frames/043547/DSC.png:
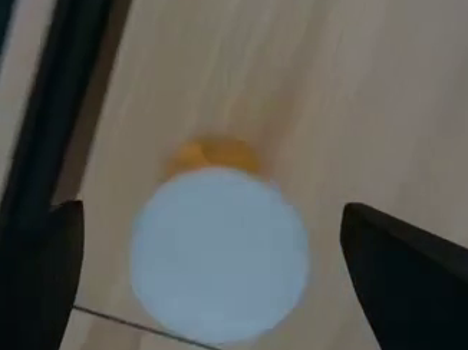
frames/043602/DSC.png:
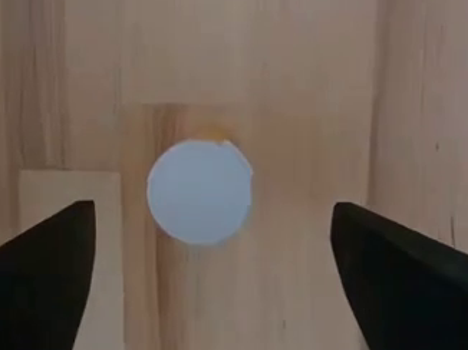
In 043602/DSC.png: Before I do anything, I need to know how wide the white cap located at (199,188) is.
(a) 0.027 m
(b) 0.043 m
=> a
